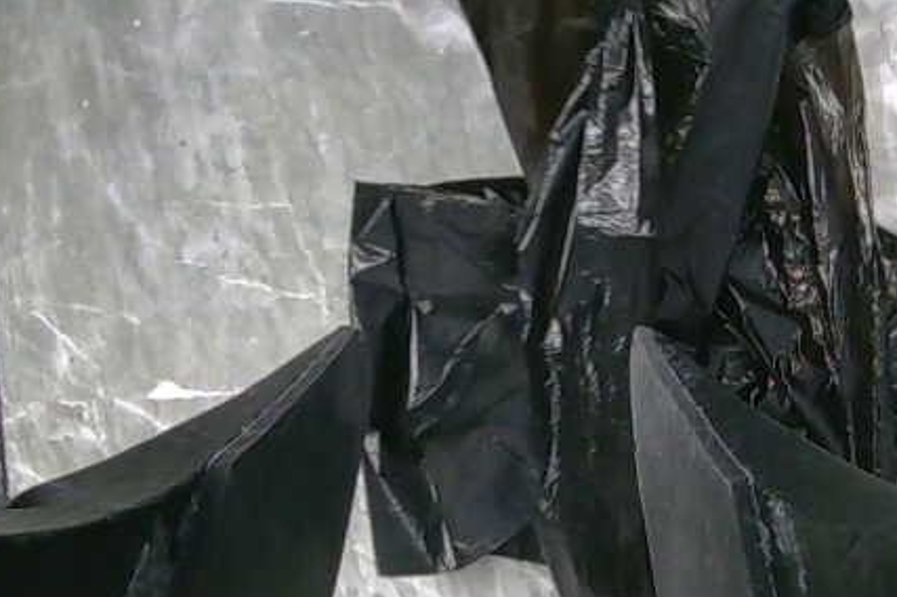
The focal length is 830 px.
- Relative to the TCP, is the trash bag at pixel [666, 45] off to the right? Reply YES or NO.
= YES.
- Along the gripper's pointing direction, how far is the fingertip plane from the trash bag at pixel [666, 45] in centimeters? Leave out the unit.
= 6.5
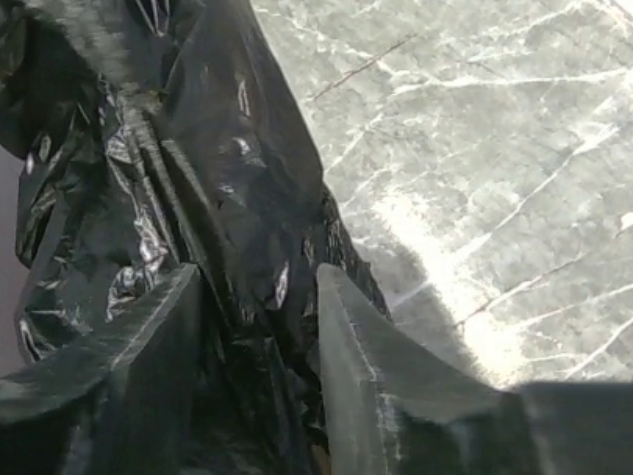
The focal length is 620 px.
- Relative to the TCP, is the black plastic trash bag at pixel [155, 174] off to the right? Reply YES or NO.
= NO.
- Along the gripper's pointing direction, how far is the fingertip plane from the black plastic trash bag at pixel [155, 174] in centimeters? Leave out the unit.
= 3.1
